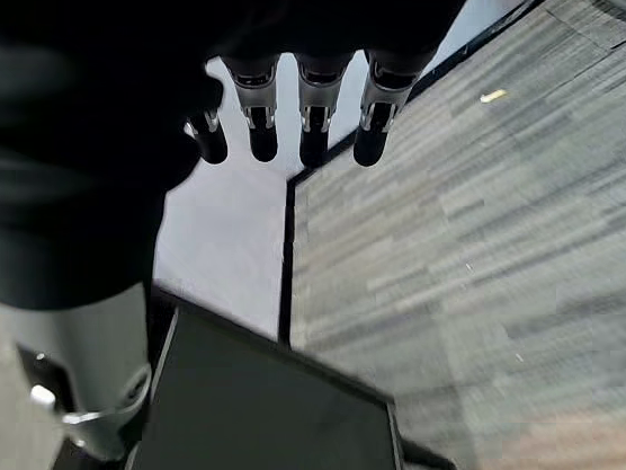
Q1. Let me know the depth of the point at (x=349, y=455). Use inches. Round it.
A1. Around 14 inches

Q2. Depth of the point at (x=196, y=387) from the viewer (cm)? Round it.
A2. Around 27 centimetres

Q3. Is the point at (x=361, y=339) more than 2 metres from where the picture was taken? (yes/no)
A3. No

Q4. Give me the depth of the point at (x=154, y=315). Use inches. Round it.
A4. Around 11 inches

